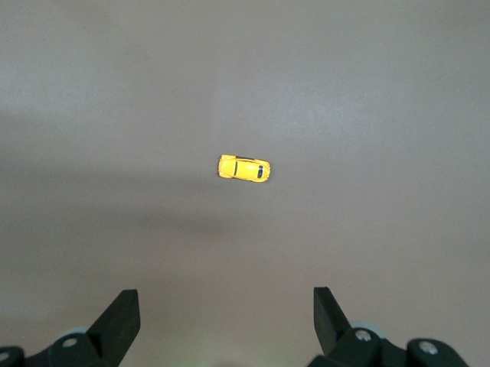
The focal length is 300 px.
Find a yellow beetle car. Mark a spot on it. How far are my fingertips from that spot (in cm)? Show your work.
Where the fingertips would meet: at (227, 292), depth ≈ 16.4 cm
Yellow beetle car: at (253, 170), depth ≈ 58.6 cm
Ahead = object depth - fingertip depth = 58.6 - 16.4 = 42.2 cm
Right of the fingertips ≈ 2.3 cm
Down from the fingertips ≈ -8.9 cm
Straight-line distance = √(ahead² + right² + down²) = √(42.2² + 2.3² + (-8.9)²) = 43.2 cm
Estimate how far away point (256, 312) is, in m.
0.670
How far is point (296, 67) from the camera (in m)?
0.588
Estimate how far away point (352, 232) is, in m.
0.633
